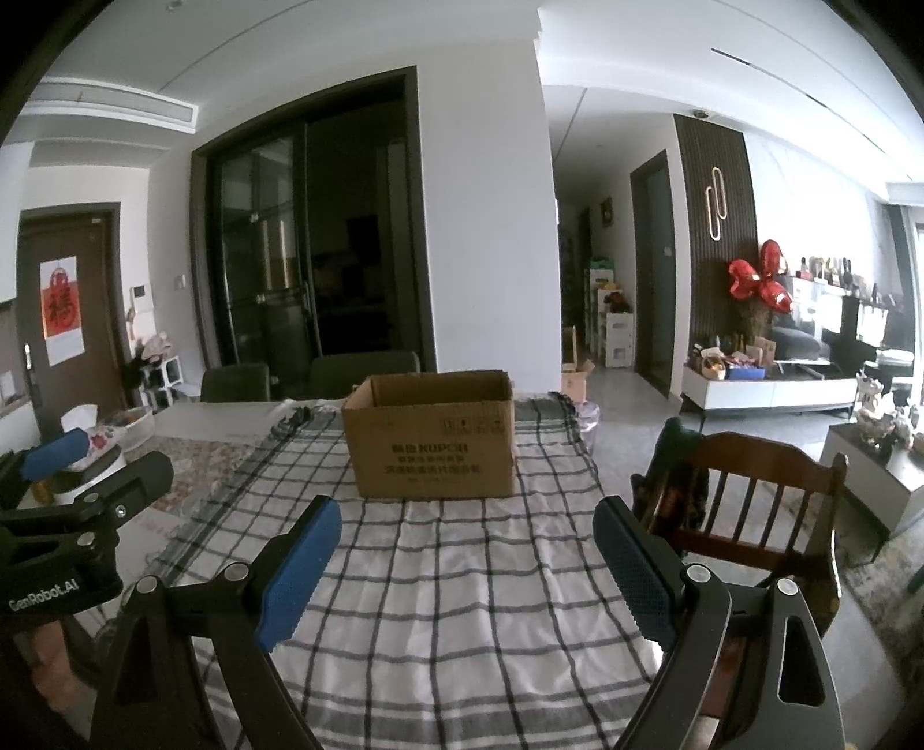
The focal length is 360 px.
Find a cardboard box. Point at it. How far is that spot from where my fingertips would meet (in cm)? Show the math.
Where the fingertips would meet: pixel (471, 495), depth ≈ 12.9 cm
Cardboard box: pixel (421, 433), depth ≈ 45.5 cm
Forward = object depth - fingertip depth = 45.5 - 12.9 = 32.6 cm
Right of the fingertips ≈ -6.1 cm
Down from the fingertips ≈ 1.0 cm
Total distance = √(forward² + right² + down²) = √(32.6² + (-6.1)² + 1.0²) = 33.2 cm
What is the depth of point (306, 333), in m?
1.816
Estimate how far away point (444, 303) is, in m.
1.572
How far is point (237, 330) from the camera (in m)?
1.853
